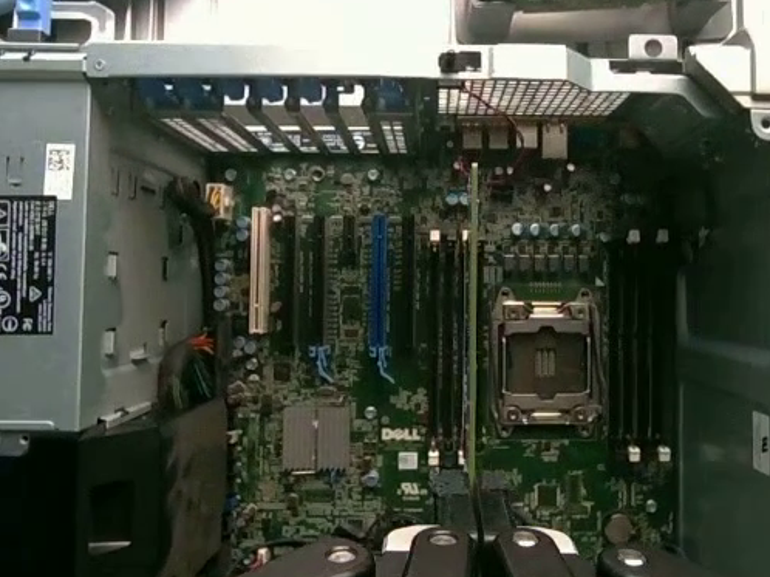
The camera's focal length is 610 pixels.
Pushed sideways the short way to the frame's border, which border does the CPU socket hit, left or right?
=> Right.
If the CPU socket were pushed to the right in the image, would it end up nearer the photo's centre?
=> No.
